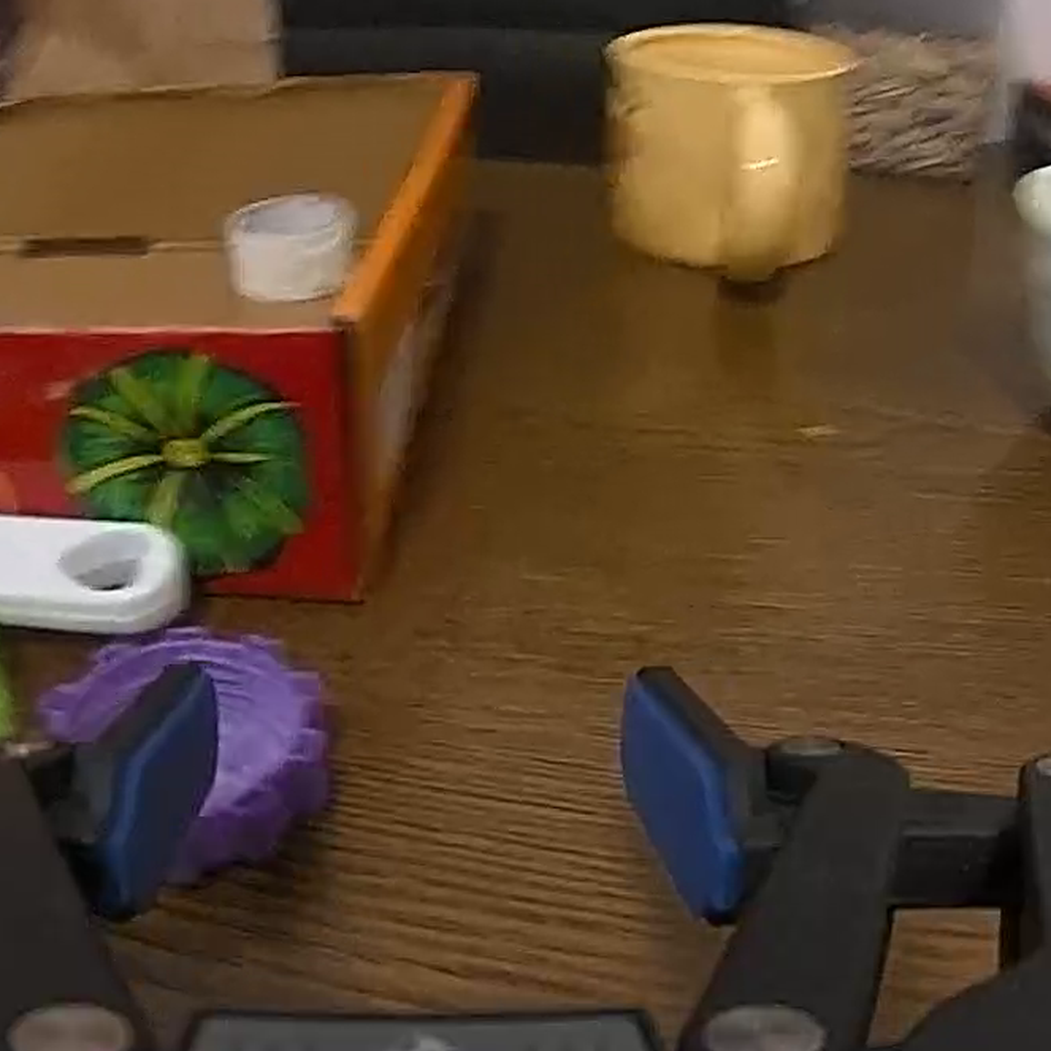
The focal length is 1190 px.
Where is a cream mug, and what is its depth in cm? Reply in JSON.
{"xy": [723, 124], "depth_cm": 40.1}
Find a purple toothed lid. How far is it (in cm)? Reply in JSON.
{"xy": [275, 739], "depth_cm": 20.3}
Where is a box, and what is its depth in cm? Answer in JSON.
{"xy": [54, 346], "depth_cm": 24.4}
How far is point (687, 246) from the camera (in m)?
0.433
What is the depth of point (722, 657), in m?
0.247
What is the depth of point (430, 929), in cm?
19.0
